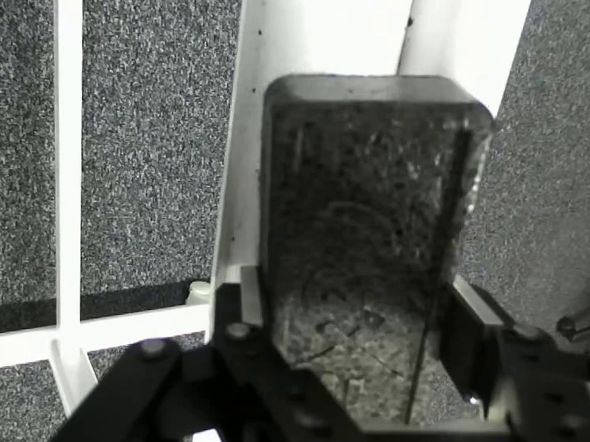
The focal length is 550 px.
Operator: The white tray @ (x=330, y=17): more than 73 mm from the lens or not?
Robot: Yes
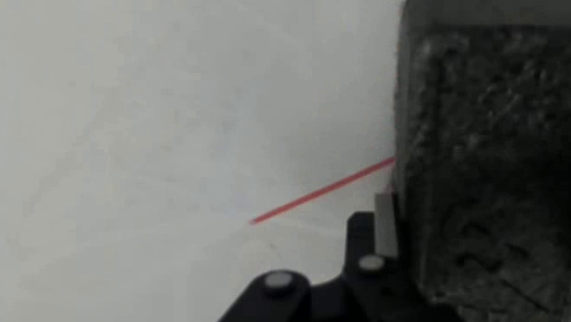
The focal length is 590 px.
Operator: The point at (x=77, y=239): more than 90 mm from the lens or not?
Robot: Yes
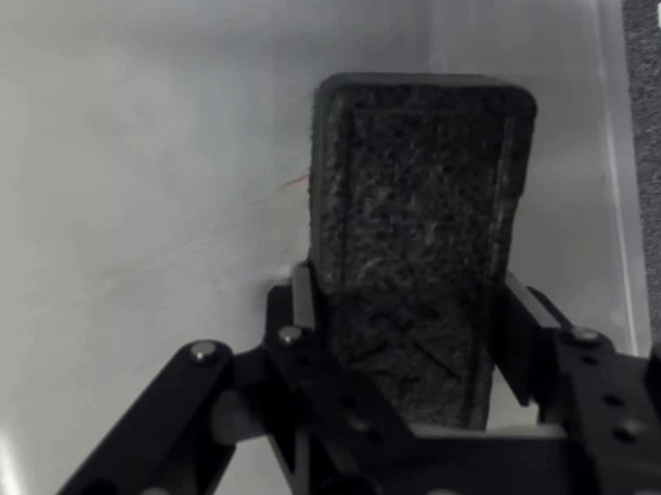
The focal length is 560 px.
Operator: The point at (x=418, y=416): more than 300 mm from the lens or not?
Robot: No
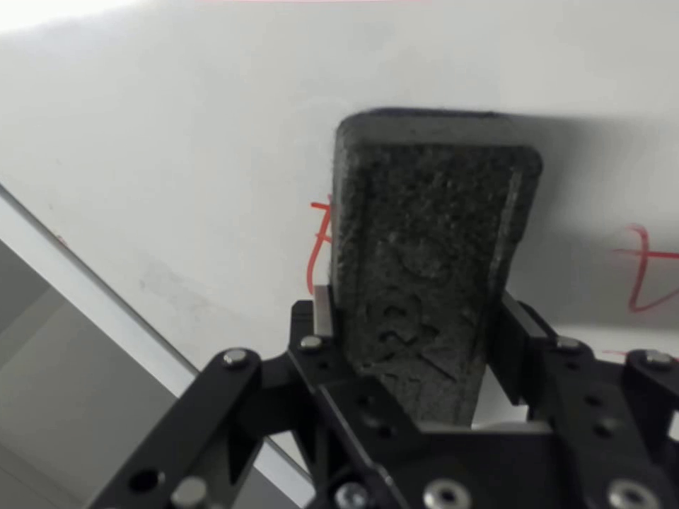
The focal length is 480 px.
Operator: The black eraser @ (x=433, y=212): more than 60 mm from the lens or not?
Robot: Yes
